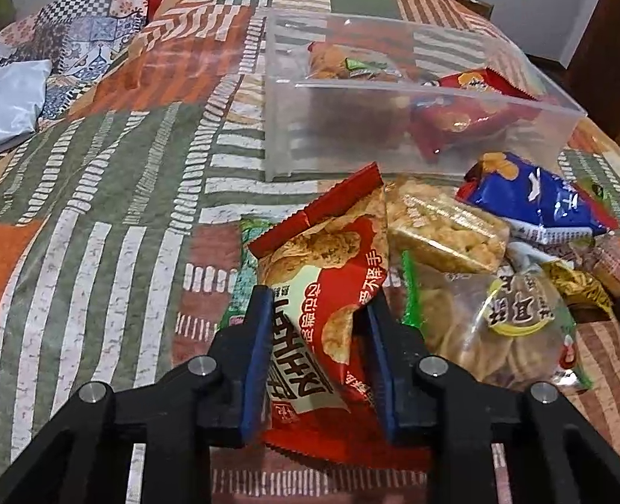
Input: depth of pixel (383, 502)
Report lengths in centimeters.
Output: 12.7 cm
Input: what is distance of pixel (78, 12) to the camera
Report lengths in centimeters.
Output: 65.8 cm
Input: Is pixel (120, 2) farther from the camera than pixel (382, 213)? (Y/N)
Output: Y
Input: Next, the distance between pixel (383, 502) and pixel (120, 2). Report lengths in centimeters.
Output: 106.3 cm
